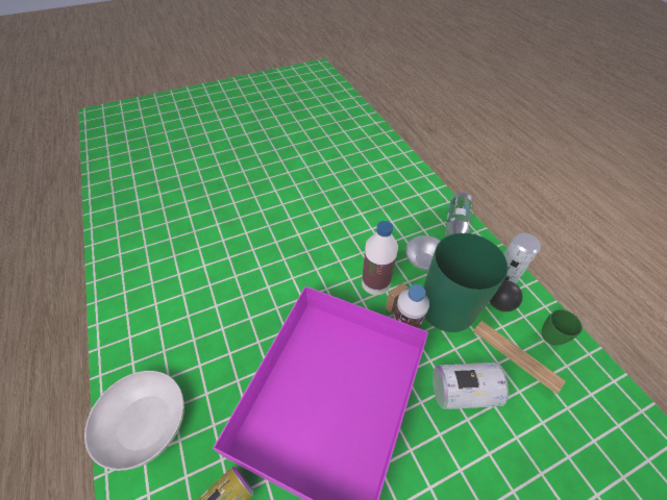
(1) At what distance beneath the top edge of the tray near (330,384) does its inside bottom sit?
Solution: 2.8 inches
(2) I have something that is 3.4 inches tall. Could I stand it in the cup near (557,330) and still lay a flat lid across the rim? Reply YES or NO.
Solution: NO
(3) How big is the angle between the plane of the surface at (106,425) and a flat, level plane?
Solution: 32°
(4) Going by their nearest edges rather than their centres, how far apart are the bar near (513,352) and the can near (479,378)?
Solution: 2.4 inches
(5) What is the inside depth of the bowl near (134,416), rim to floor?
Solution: 1.4 inches
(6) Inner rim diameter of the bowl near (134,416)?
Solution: 6.0 inches
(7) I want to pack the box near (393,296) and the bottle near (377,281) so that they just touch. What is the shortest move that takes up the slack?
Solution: 1.2 inches
